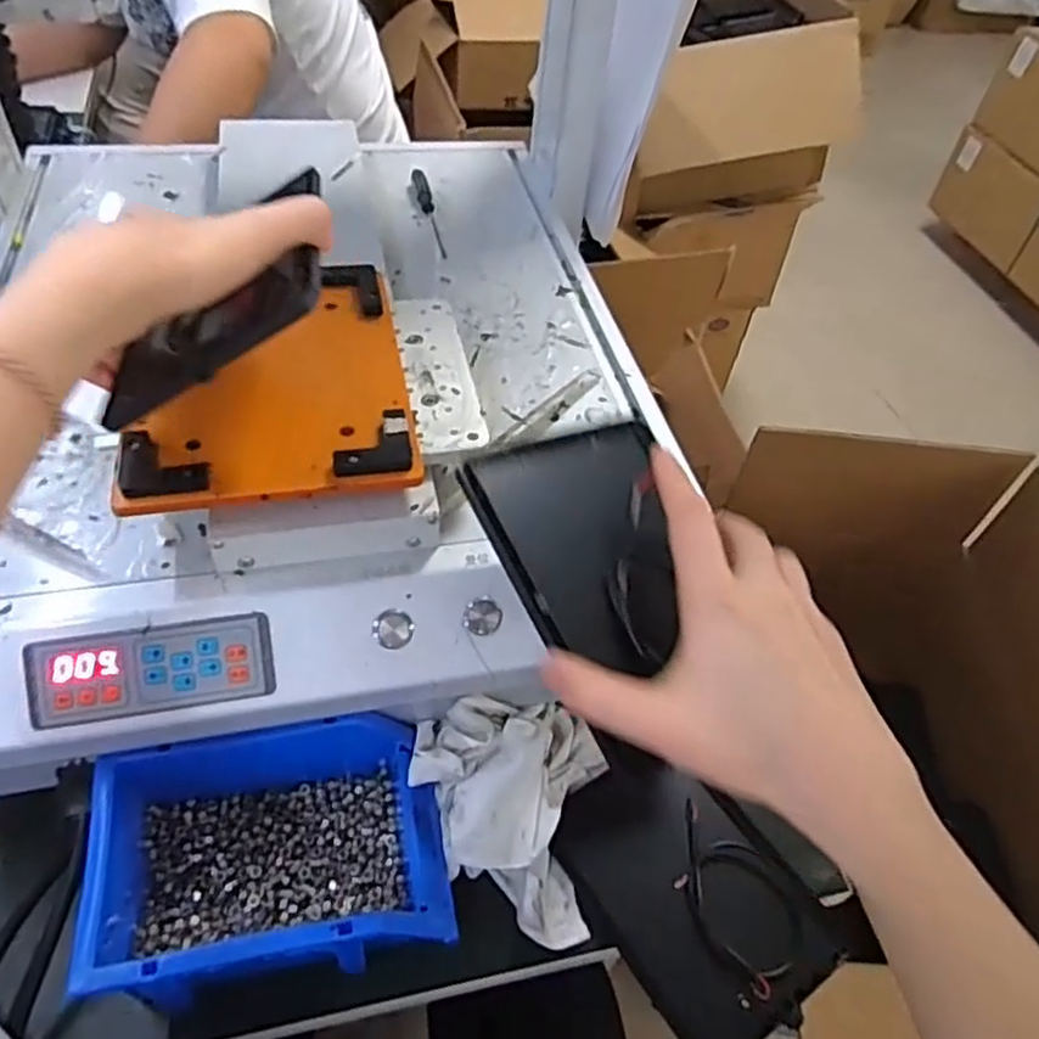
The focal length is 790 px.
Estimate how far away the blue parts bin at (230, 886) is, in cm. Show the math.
Opposite edges: (78, 906), (443, 842)
True size across the view: about 20.4 cm
Apparent size = sqrt((443 - 78)^2 + (906 - 842)^2) = 371 px
Depth = focal length * true size / apparent size = 790 * 20.4 / 371 = 43.4 cm
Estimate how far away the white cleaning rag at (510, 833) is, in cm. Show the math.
Opposite edges: (549, 703), (551, 951)
True size across the view: about 14.7 cm
Apparent size = sqrt((551 - 549)^2 + (951 - 703)^2) = 248 px
Depth = focal length * true size / apparent size = 790 * 14.7 / 248 = 46.8 cm
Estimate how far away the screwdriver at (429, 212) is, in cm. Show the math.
Opposite edges: (418, 168), (441, 257)
True size across the view: about 7.9 cm
Apparent size = sqrt((441 - 418)^2 + (257 - 168)^2) = 92 px
Depth = focal length * true size / apparent size = 790 * 7.9 / 92 = 67.8 cm
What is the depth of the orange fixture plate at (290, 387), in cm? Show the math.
Opposite edges: (115, 465), (424, 465)
True size across the view: about 17.8 cm
Apparent size = 424 - 115 = 309 px
Depth = focal length * true size / apparent size = 790 * 17.8 / 309 = 45.5 cm
